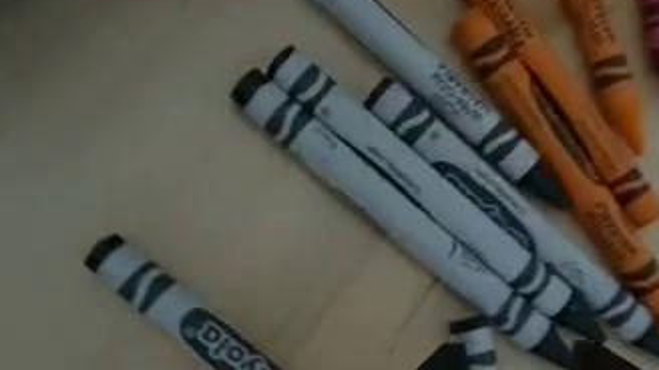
- the surface at (449, 298) camera depth: 138 millimetres
- the surface at (418, 234) camera depth: 134 millimetres
- the surface at (270, 284) camera depth: 135 millimetres
- the surface at (378, 157) camera depth: 137 millimetres
- the surface at (103, 288) camera depth: 133 millimetres
- the surface at (340, 25) camera depth: 149 millimetres
- dist the surface at (103, 288) to the surface at (449, 298): 68 millimetres
- sensor-to-surface at (71, 308) distance: 132 millimetres
